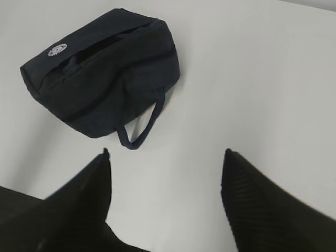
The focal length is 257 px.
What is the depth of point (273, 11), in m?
0.620
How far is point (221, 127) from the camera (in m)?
0.506
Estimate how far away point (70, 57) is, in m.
0.376
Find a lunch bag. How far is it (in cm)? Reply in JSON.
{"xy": [105, 68], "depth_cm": 36.4}
